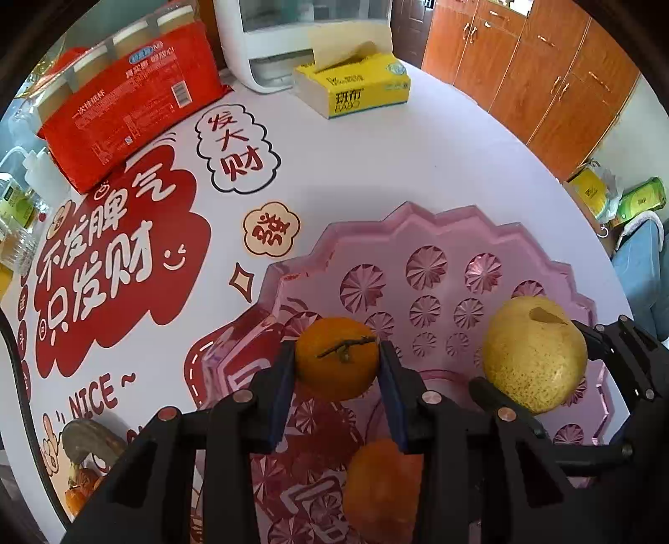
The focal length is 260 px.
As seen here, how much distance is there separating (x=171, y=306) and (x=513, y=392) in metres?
0.242

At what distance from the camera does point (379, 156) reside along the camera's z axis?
0.248m

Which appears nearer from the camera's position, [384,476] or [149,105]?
[384,476]

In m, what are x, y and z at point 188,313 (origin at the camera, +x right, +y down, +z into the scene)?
(-0.116, 0.024, 0.182)

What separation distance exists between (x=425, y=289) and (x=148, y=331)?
21.9 centimetres

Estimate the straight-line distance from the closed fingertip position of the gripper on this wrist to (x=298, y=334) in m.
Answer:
0.020

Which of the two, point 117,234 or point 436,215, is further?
point 117,234

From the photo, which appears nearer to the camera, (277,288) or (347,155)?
(277,288)

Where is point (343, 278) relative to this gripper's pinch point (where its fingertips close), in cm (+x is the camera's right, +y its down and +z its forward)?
(0.6, -3.8, 0.7)

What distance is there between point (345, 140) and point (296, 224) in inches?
5.05

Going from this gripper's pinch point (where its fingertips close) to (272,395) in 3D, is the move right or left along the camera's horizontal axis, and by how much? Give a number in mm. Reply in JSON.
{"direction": "left", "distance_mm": 20}

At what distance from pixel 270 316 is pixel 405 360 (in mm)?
97

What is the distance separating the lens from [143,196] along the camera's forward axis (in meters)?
0.230

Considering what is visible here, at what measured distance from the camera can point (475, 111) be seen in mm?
310

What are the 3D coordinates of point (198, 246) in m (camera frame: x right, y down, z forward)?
(-0.120, -0.034, 0.205)

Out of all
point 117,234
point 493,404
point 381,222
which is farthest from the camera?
point 117,234

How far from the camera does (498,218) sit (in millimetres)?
224

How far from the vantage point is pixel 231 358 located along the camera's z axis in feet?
0.353

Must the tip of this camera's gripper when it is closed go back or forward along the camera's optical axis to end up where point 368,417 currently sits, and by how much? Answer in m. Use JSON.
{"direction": "forward", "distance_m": 0.026}

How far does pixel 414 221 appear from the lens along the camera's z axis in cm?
13.8

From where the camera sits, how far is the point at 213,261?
7.86 inches

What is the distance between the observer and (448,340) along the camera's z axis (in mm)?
166

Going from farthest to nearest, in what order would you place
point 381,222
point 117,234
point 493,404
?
point 117,234 → point 381,222 → point 493,404

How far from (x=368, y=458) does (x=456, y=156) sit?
31.3 centimetres

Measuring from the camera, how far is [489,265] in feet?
0.488

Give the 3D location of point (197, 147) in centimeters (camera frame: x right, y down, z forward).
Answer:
(-17.1, -17.2, 25.9)

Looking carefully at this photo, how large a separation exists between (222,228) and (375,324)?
15.6 centimetres
